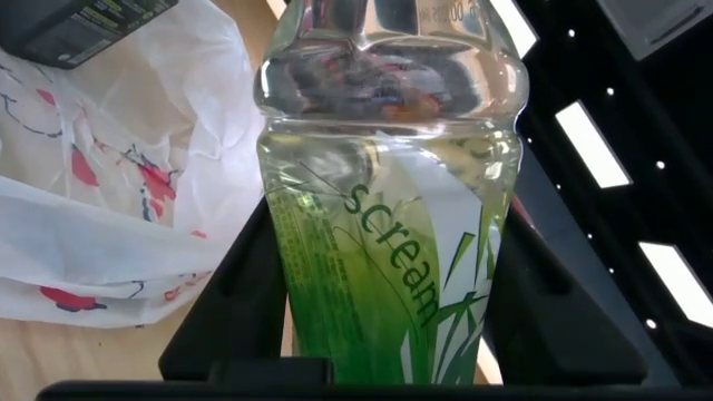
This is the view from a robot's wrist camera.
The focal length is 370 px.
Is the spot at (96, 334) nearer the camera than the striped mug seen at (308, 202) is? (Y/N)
This photo doesn't show any striped mug.
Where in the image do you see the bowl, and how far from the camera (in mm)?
I don't see the bowl anywhere in the frame.
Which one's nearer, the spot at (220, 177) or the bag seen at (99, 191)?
The bag seen at (99, 191) is closest.
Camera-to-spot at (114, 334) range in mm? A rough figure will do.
Estimated at 189 mm.
